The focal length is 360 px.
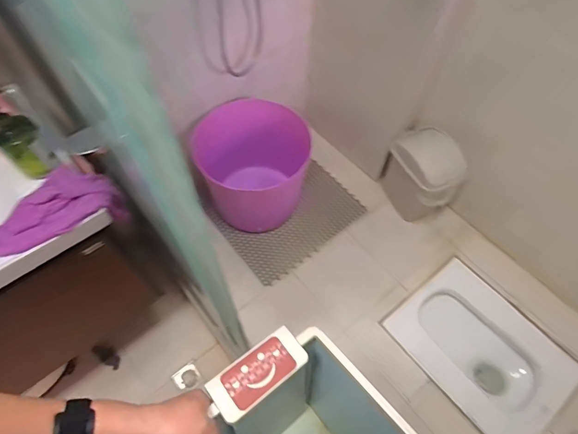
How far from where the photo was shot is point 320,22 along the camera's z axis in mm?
1273

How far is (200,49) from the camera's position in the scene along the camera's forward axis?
3.661ft

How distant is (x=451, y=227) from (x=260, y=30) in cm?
108.4

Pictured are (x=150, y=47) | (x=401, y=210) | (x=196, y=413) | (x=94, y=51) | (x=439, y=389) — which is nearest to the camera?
(x=196, y=413)

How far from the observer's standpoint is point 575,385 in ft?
3.954

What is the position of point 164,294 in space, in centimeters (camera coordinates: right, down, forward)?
(-47.9, 30.0, 135.2)

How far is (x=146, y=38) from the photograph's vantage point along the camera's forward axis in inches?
33.79

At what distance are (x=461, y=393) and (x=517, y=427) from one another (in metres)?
0.204

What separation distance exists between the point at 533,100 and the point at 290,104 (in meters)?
0.936

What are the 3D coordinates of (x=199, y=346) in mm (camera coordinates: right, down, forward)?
(-364, 526, 1430)

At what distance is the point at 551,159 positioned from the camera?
138.7 centimetres

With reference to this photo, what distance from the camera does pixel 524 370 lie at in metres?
1.284

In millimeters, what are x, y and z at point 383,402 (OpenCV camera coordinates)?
(127, 250, 479)

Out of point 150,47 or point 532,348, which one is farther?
point 532,348

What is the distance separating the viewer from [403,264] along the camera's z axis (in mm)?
1446

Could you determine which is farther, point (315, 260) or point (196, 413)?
point (315, 260)

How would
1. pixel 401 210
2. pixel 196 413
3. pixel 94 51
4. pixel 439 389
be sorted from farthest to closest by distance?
1. pixel 401 210
2. pixel 439 389
3. pixel 94 51
4. pixel 196 413

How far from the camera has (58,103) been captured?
3.143ft

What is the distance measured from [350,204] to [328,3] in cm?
77.1

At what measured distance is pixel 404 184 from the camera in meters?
1.571

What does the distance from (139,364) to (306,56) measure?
4.457ft

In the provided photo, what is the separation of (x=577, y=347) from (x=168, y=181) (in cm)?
151.1

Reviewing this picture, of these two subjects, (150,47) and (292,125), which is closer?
(150,47)
